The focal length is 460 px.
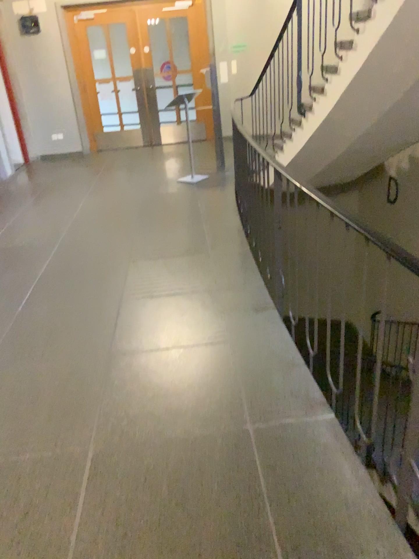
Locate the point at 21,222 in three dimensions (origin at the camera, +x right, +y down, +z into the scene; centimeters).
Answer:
(-197, -54, 489)

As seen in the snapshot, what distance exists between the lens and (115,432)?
2043 mm

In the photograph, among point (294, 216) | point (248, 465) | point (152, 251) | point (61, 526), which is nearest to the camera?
point (61, 526)

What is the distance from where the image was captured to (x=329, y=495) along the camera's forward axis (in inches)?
65.5

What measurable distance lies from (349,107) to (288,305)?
6.70ft

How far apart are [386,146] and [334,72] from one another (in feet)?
4.12

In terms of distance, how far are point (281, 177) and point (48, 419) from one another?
1.66m

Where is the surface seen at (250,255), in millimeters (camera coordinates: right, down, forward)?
(340, -144, 3715)

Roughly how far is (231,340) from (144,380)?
0.55 m

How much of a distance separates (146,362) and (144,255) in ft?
4.96

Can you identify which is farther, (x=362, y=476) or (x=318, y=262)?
(x=318, y=262)

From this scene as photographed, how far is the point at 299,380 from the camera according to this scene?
7.41 ft

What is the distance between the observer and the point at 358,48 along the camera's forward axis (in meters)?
3.09

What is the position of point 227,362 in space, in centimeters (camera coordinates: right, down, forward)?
(10, 47, 244)

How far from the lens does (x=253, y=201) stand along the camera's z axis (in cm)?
365

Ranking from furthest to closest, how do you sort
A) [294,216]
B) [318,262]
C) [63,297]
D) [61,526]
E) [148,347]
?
[63,297] > [148,347] > [294,216] > [318,262] > [61,526]

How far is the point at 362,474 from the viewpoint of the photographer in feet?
5.68

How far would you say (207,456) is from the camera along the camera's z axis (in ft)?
6.18

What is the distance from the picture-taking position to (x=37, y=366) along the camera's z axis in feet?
8.36

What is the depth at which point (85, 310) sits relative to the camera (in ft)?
10.1

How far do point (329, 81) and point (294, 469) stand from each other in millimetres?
3045

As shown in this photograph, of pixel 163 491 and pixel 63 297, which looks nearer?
pixel 163 491

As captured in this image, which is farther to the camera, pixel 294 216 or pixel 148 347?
pixel 148 347
